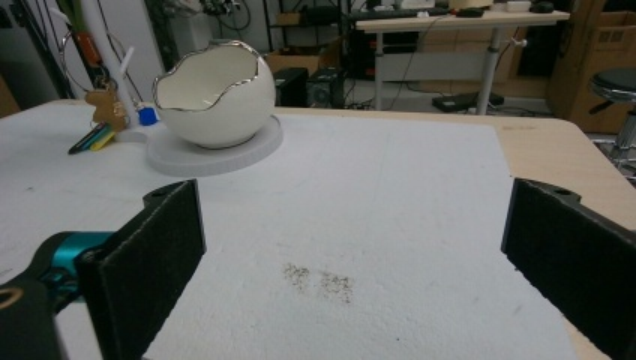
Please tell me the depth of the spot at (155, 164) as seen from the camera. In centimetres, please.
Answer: Around 36.5 cm.
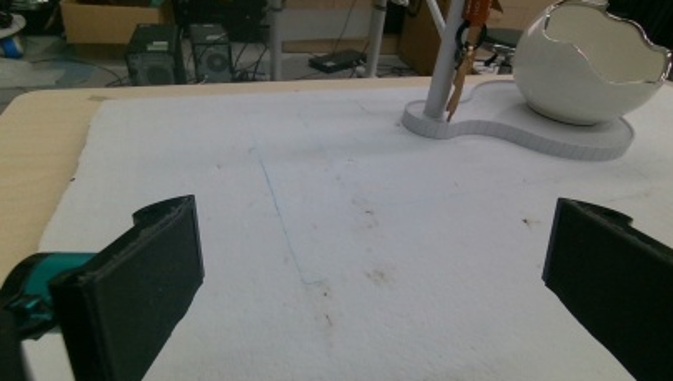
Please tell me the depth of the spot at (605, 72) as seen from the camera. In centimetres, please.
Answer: Around 39.2 cm.
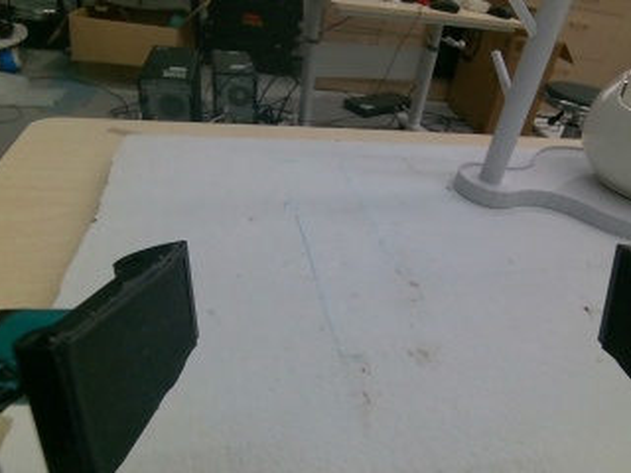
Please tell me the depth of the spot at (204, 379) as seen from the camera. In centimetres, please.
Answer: Around 19.9 cm.
